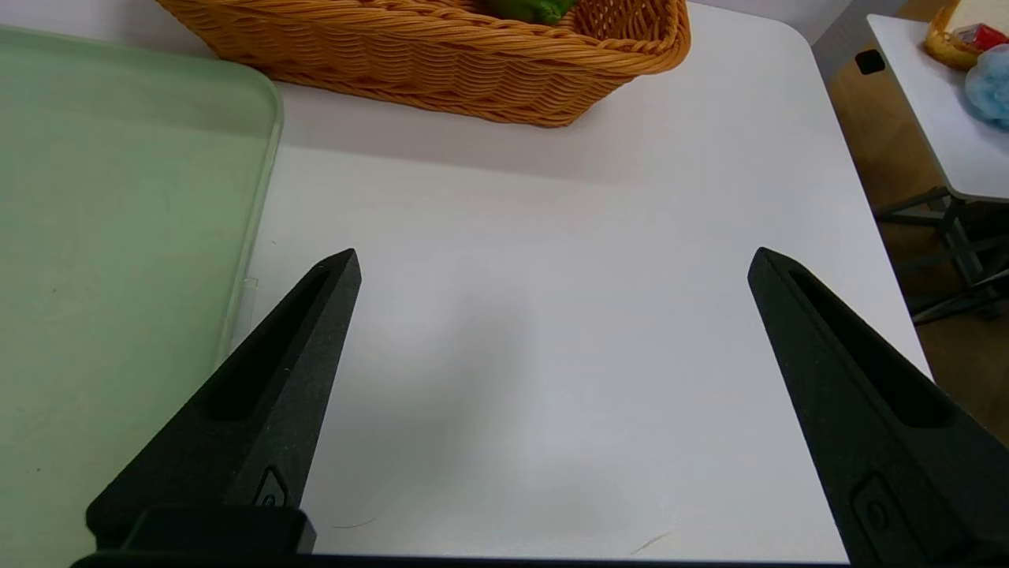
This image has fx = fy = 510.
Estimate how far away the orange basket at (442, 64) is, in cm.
28.5
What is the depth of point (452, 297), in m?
0.273
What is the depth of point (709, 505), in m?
0.251
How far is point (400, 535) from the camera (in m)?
0.217
